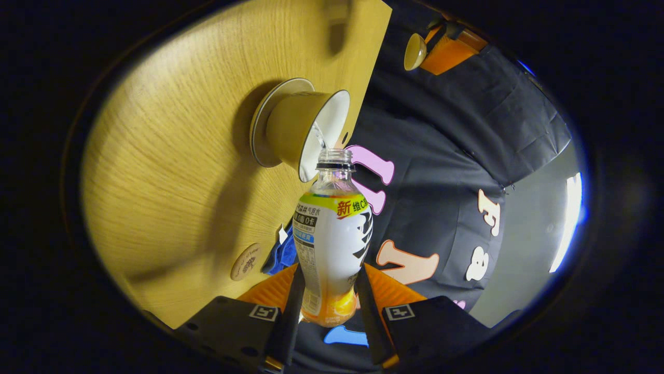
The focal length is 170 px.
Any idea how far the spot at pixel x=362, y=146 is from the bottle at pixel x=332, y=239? Roughly 74 centimeters
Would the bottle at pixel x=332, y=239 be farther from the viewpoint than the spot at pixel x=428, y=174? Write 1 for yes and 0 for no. 0
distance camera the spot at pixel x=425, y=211 Roughly 67 centimeters
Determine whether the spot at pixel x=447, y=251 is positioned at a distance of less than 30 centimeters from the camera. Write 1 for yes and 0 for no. 0
